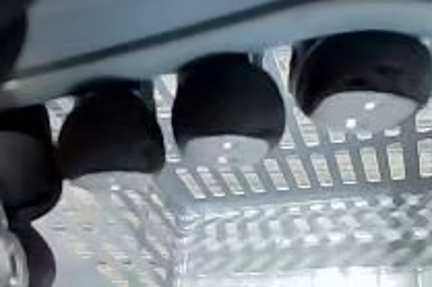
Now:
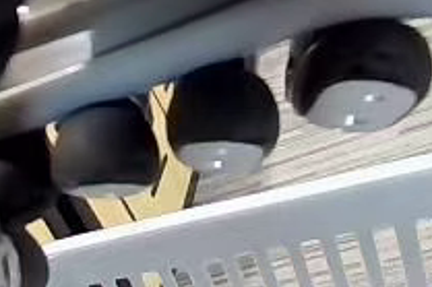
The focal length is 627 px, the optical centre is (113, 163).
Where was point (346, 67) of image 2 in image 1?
on the gripper
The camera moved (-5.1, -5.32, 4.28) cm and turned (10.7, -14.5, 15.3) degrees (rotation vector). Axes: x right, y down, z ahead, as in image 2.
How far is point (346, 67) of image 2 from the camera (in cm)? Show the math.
In image 1: it moves with the camera, so can't triangulate
Depth by eye ≈ 8.6 cm
